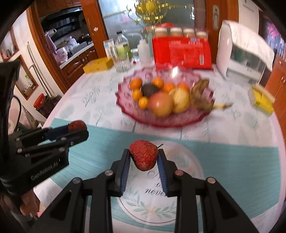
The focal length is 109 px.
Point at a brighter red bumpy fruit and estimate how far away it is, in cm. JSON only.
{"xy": [144, 155], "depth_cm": 10.2}
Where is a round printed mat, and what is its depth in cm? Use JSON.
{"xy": [157, 204], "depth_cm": 18.3}
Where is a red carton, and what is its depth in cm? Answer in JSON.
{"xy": [182, 53], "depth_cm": 38.0}
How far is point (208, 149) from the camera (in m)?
0.24
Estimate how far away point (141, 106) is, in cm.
29.6
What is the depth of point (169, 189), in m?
0.06
